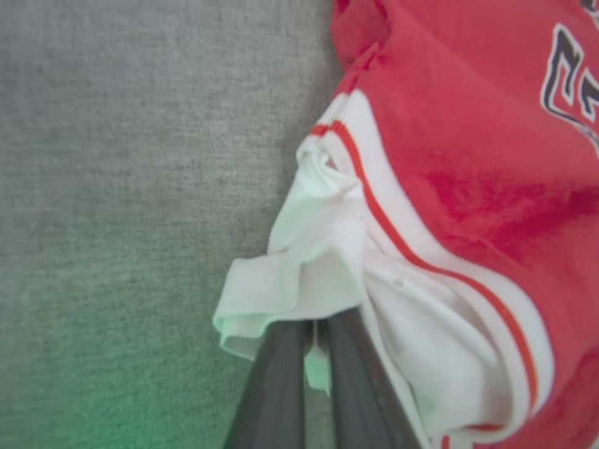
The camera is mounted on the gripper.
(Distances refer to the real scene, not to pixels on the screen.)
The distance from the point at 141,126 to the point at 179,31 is 32 mm.
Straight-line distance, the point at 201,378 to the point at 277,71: 96 mm.
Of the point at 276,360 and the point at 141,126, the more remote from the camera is the point at 141,126.
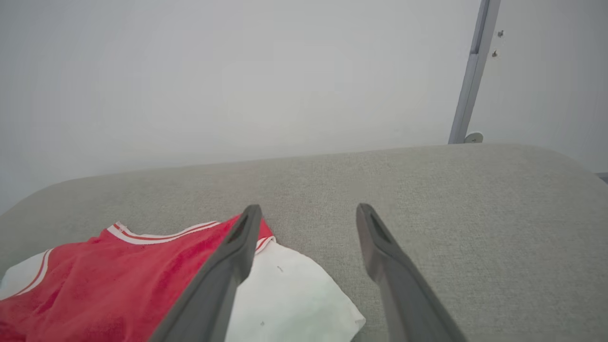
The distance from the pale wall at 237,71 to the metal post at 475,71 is 512 mm.
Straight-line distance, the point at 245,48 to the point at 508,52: 548 mm.
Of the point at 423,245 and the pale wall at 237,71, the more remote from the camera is the pale wall at 237,71.
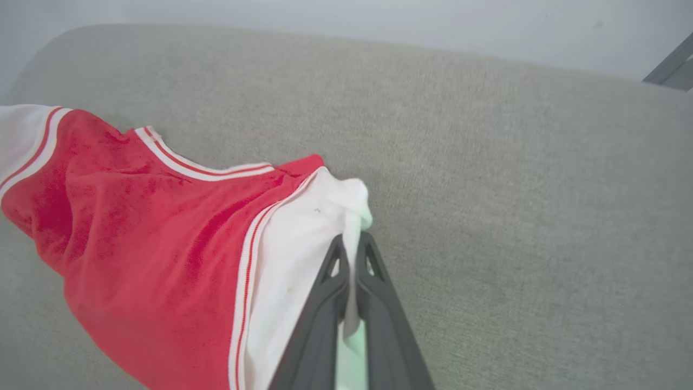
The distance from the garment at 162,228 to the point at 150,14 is 560 mm.
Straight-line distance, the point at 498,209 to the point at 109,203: 323 mm.
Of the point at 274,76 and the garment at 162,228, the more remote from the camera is the point at 274,76.
